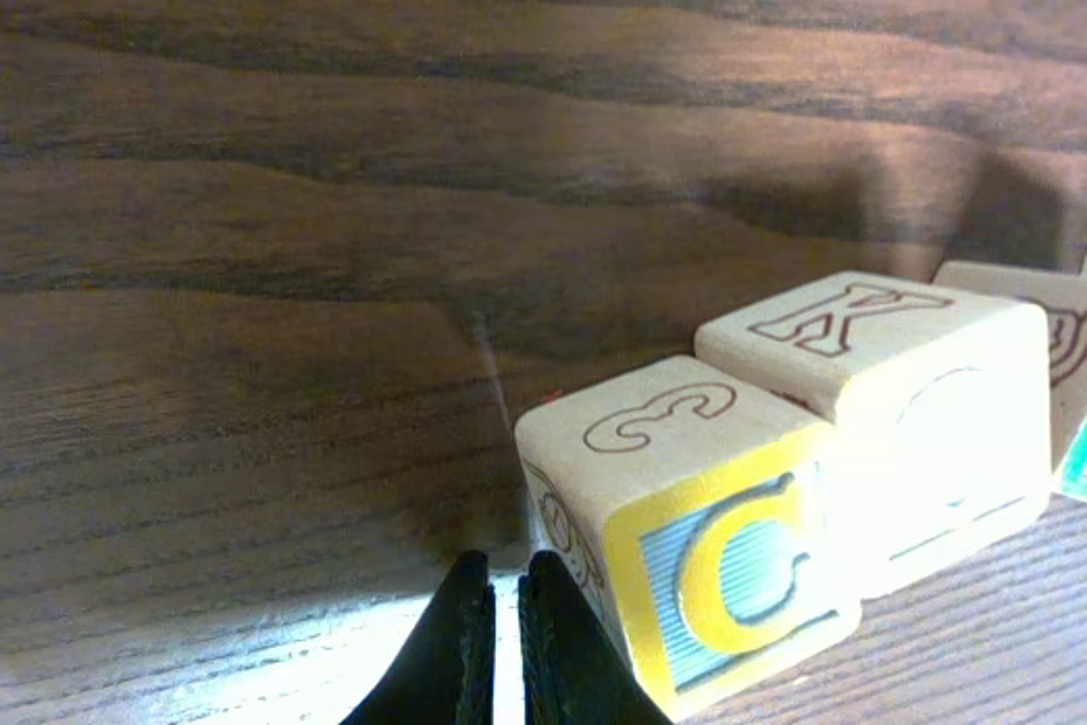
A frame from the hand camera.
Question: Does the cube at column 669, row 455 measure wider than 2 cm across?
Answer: yes

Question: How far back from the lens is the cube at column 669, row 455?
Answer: about 7.6 cm

